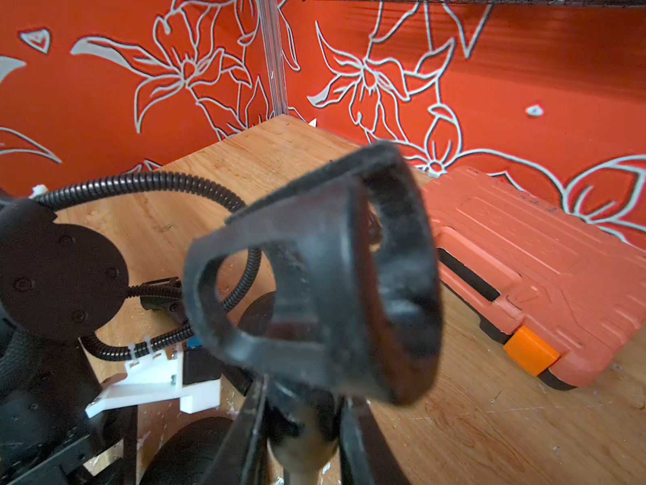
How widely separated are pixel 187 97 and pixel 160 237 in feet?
1.267

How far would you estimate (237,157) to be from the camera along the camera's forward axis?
2.124 feet

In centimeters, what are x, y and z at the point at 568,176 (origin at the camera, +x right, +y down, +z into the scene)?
(36.8, -9.3, 43.3)

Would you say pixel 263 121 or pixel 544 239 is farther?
pixel 263 121

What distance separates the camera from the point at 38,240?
130 millimetres

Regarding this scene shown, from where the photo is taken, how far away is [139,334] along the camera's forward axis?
338 millimetres

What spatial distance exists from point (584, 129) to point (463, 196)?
17.5 cm

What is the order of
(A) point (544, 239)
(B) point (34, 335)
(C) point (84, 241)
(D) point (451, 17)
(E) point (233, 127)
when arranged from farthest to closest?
(E) point (233, 127) > (D) point (451, 17) > (A) point (544, 239) > (C) point (84, 241) > (B) point (34, 335)

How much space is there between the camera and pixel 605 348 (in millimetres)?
258

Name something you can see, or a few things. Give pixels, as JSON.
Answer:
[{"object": "black microphone clip", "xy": [345, 273]}]

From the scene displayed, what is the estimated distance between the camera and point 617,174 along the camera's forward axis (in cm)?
39.4

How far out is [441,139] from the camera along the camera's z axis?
1.783ft

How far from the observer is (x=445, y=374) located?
0.302 metres

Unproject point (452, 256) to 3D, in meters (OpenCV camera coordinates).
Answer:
(0.169, 0.017, 0.370)

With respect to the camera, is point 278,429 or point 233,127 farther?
point 233,127

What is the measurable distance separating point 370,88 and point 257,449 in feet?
2.154

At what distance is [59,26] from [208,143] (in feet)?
1.136

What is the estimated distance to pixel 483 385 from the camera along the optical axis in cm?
29.4
